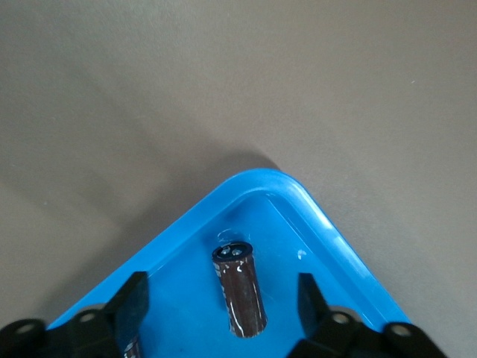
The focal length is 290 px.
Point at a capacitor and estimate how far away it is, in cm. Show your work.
Pixel: (240, 290)
Edges: (230, 243), (249, 337)
Apparent span = √((249 - 230)² + (337 - 243)²) = 96 px
Actual span ≈ 6.5 cm
Depth = focal length · actual span / apparent span = 290 · 6.5 / 96 = 19.6 cm
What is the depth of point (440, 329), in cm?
24.4
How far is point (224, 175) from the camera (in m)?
0.207
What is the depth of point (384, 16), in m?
0.188
